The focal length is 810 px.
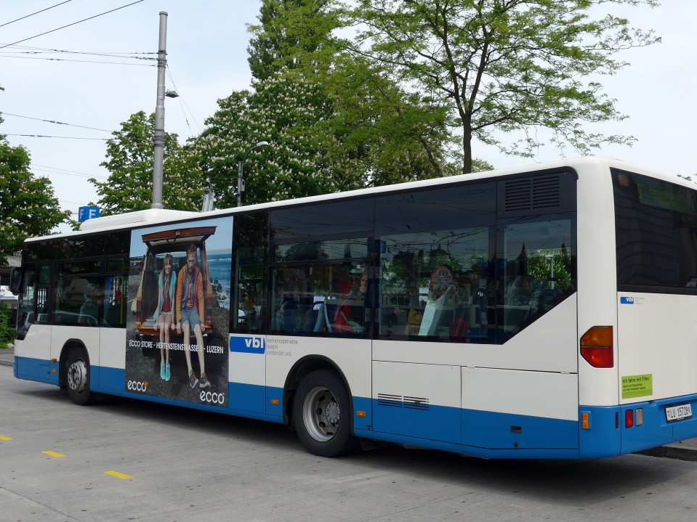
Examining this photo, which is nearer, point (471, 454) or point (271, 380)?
point (471, 454)

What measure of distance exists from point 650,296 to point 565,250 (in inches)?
37.7

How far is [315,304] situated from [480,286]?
239 centimetres

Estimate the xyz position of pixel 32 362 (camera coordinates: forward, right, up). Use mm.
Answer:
(14755, -5679, -1825)

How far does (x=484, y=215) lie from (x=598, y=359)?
172cm

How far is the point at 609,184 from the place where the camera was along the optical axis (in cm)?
689

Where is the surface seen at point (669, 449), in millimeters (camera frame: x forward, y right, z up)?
(8952, 3528, -2066)

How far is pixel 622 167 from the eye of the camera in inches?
280

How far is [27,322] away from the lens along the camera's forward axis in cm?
1500

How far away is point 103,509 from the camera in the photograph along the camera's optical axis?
6.60m

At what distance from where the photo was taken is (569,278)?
6.85m

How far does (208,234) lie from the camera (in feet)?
35.5

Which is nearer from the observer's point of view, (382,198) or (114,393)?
(382,198)

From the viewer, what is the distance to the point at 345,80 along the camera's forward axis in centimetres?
1663

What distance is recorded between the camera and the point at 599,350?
6.68 metres

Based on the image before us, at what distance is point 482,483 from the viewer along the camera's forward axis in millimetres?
7745

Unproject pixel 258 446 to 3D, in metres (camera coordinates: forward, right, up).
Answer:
(9.87, -1.08, -2.23)

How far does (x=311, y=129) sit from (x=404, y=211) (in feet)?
34.0

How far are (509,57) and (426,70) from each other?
64.7 inches

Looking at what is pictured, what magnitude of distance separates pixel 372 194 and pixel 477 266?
1.71 m

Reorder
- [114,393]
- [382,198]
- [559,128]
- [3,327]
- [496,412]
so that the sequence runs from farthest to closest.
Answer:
[3,327], [559,128], [114,393], [382,198], [496,412]

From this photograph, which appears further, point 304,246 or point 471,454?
point 304,246

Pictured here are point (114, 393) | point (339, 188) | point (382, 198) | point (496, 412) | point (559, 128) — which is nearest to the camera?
point (496, 412)
